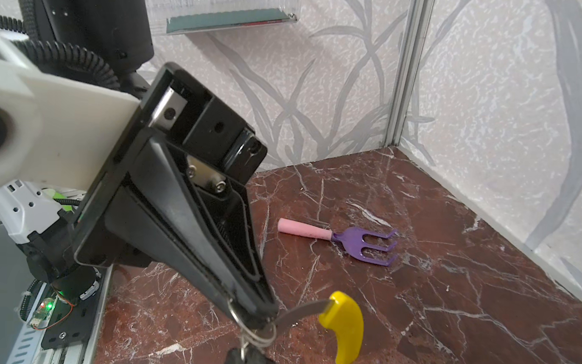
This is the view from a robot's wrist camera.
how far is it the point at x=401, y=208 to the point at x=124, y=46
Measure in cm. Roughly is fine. 59cm
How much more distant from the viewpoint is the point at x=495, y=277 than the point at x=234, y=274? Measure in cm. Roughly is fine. 41cm
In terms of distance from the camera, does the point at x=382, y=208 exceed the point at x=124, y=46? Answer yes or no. yes
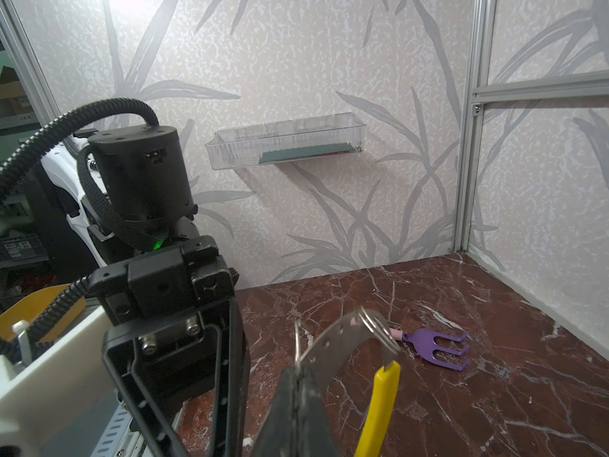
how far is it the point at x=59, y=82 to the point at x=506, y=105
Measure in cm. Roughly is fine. 103cm
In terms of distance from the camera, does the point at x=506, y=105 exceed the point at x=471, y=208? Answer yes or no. no
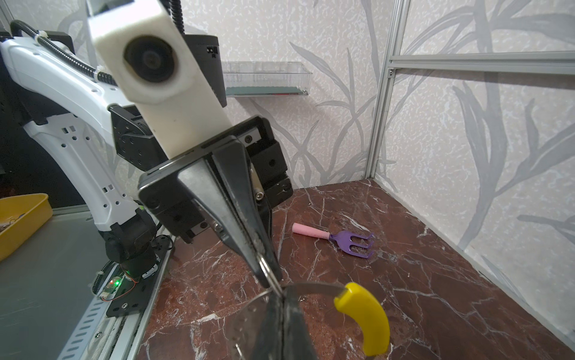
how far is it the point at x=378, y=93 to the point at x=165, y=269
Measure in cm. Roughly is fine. 84cm
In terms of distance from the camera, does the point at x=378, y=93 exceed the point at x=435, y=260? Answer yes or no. yes
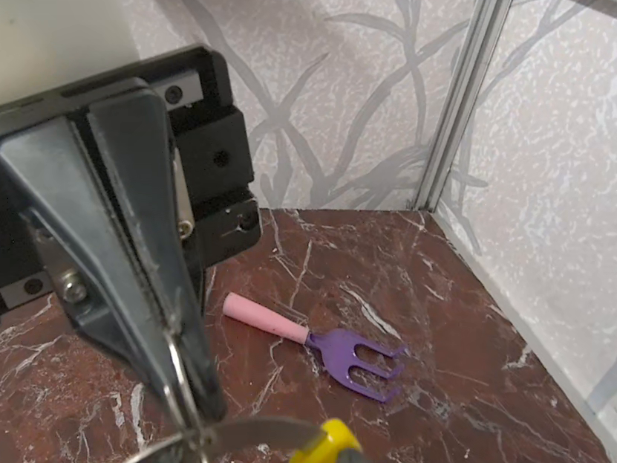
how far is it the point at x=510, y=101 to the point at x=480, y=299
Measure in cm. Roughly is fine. 27cm
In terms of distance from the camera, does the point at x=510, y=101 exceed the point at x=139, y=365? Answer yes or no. yes
